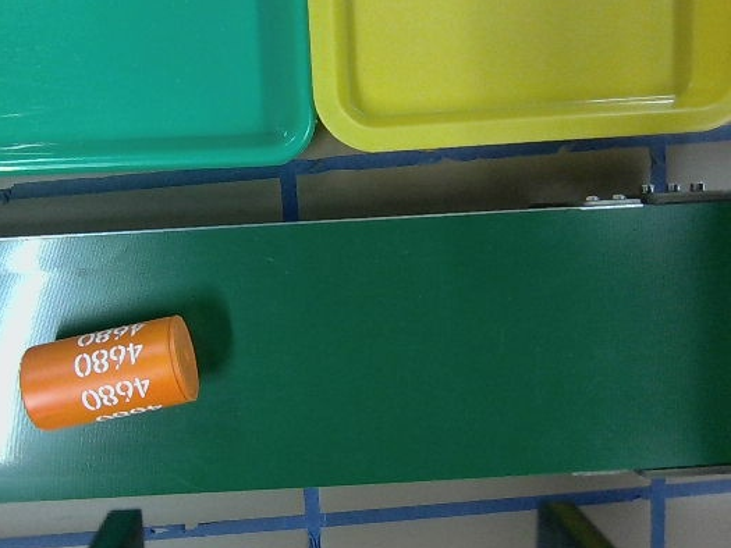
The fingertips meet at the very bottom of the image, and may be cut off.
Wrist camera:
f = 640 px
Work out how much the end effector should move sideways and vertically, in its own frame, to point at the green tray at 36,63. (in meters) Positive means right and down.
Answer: -0.169, -0.174
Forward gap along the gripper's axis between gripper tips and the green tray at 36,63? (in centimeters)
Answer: 25.6
